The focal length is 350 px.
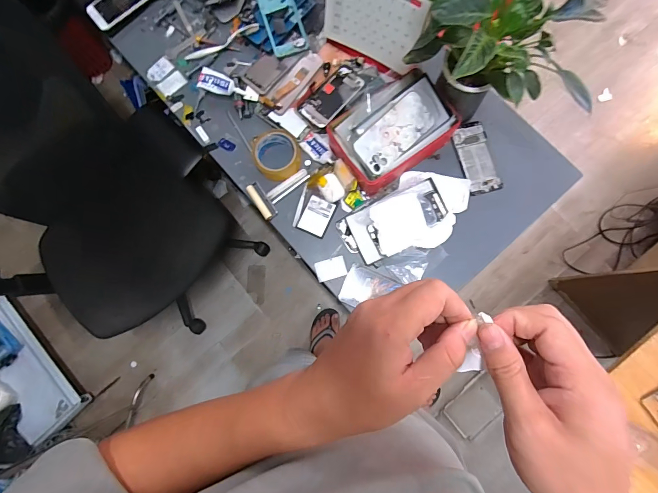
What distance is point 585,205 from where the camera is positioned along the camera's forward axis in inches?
57.23

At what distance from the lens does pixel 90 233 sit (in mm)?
1090

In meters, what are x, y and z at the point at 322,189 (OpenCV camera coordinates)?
(-0.013, -0.116, 0.719)

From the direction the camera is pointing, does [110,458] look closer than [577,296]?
Yes

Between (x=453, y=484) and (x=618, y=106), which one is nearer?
(x=453, y=484)

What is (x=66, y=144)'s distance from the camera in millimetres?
1031

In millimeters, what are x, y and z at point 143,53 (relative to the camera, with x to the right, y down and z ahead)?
(-421, -438, 800)

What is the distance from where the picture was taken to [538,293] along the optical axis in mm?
1328

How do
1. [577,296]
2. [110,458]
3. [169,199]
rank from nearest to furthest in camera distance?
[110,458] < [169,199] < [577,296]

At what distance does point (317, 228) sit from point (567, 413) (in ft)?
1.832

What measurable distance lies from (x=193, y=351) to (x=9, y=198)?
2.557 ft

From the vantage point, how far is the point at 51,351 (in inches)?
52.57

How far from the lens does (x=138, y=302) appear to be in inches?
40.47

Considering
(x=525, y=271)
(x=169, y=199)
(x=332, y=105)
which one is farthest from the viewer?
(x=525, y=271)

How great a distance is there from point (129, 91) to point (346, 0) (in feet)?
3.314

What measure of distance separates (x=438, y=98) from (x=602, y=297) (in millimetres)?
944

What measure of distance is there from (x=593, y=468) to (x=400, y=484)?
5.08 inches

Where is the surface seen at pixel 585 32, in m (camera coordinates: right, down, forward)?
(1.042, -0.871, 1.436)

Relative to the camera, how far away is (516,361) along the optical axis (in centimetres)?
24.4

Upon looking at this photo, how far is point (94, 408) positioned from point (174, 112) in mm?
1209

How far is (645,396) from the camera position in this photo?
2.138 feet

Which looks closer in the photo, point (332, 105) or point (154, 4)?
point (332, 105)

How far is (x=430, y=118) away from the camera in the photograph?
673 mm
